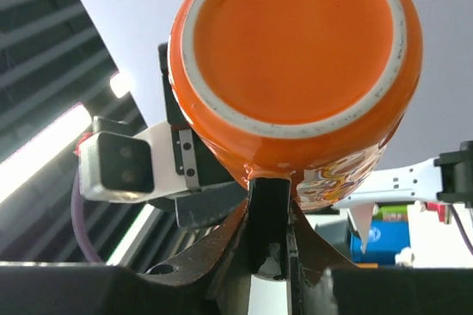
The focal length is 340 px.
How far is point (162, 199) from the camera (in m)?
0.26
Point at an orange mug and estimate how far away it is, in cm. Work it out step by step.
Location: (295, 54)
Edge pixels: (172, 84), (415, 84)
Apparent size = 415 − 172 = 243 px
True size ≈ 7.5 cm
Distance from the camera = focal length × true size / apparent size = 340 × 7.5 / 243 = 10.5 cm
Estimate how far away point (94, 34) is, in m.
2.42
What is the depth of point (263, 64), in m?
0.10
